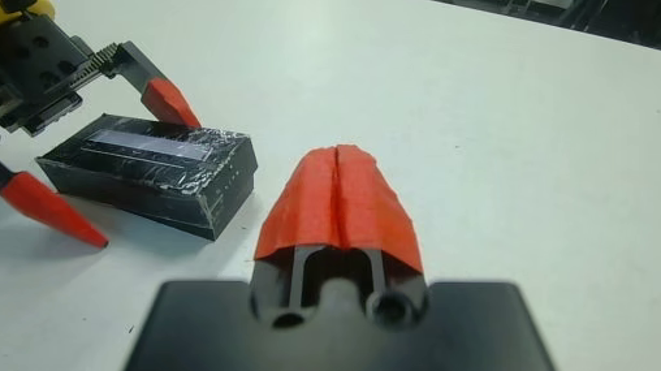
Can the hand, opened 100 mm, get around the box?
Yes
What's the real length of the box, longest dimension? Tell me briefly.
Estimated 111 mm.
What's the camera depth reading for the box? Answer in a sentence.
It's 204 mm away.
